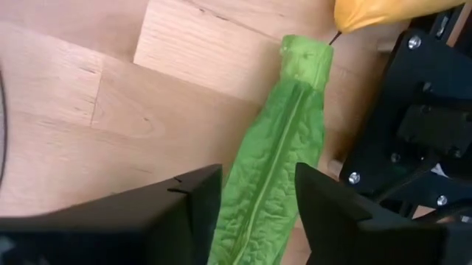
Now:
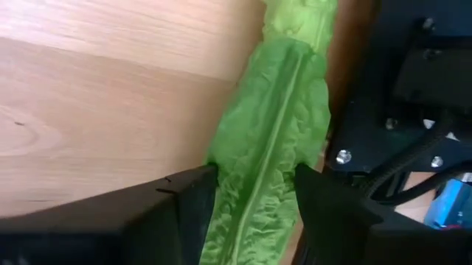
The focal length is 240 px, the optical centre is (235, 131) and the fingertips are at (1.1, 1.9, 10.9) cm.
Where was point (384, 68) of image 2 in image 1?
[390, 114]
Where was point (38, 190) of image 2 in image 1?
[144, 163]
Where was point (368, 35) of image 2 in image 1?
[380, 89]
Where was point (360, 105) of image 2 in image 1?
[369, 139]
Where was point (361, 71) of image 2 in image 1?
[371, 114]
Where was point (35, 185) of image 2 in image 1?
[144, 159]
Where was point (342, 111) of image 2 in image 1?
[356, 143]
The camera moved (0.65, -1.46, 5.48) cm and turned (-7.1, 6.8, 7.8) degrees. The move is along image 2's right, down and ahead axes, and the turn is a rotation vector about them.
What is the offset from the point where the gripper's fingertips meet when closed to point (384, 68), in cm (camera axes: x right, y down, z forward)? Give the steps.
Match in image 1: (390, 114)
Lens distortion: small
With the camera's turn undone = (390, 114) rotated by (7.1, -6.8, -7.8) degrees = (350, 68)
Parallax in x = 350 - 384 = -34 px
Pixels from centre = 350 - 235 = 115 px
Depth = (focal length × move right - pixels from centre × move ahead) / parallax = (240 × 0.65 - 115 × 5.48) / (-34) = (156 - 630.2) / (-34) = -474.2 / (-34) = 13.9 cm
Right of the camera ≈ 8.8 cm
Down from the camera ≈ -3.8 cm
Offset = (right, down, depth) - fingertips = (8.8, -3.8, 13.9) - (1.1, 1.9, 10.9) = (7.7, -5.7, 3.0) cm
Between the fingers? no
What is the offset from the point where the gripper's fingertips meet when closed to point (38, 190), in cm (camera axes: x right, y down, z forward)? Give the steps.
Match in image 1: (144, 163)
Lens distortion: small
With the camera's turn undone = (144, 163) rotated by (7.1, -6.8, -7.8) degrees = (115, 149)
Parallax in x = 115 - 38 = 77 px
Pixels from centre = 115 - 235 = -120 px
Depth = (focal length × move right - pixels from centre × move ahead) / parallax = (240 × 0.65 - (-120) × 5.48) / 77 = (156 - (-657.6)) / 77 = 813.6 / 77 = 10.6 cm
Right of the camera ≈ -8.9 cm
Down from the camera ≈ 2.6 cm
Offset = (right, down, depth) - fingertips = (-8.9, 2.6, 10.6) - (1.1, 1.9, 10.9) = (-10.0, 0.7, -0.3) cm
Between the fingers? no
